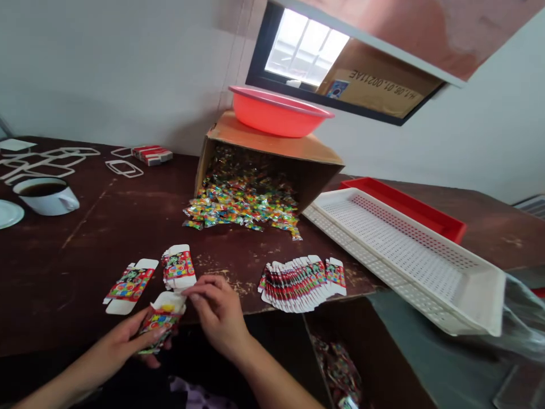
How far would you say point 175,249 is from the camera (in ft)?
1.405

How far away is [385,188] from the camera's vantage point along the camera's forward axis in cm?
123.8

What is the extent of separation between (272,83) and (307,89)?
16.0 cm

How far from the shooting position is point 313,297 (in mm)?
458

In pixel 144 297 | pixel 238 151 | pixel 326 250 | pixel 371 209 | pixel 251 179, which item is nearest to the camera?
pixel 144 297

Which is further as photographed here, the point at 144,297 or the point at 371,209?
the point at 371,209

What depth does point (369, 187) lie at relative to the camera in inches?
50.22

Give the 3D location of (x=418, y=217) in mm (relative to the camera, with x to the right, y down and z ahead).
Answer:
(804, 94, 1140)

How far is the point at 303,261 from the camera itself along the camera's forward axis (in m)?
0.549

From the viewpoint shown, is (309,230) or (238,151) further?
(238,151)

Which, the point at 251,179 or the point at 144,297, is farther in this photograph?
the point at 251,179

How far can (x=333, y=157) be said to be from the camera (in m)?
0.584

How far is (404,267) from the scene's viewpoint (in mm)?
696

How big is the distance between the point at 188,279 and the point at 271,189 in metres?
0.515

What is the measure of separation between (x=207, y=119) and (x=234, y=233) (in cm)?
64.6

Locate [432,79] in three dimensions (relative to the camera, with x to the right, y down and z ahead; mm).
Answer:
(719, -766, 917)

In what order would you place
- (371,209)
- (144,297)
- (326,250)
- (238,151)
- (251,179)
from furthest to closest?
(371,209), (238,151), (251,179), (326,250), (144,297)

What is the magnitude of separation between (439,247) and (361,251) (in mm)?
437

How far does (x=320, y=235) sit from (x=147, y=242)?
573 mm

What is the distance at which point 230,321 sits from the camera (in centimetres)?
24.8

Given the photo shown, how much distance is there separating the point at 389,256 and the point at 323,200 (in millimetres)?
371

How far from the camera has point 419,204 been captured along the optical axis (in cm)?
115.4

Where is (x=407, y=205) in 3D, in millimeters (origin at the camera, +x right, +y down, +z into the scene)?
(766, 8, 1165)
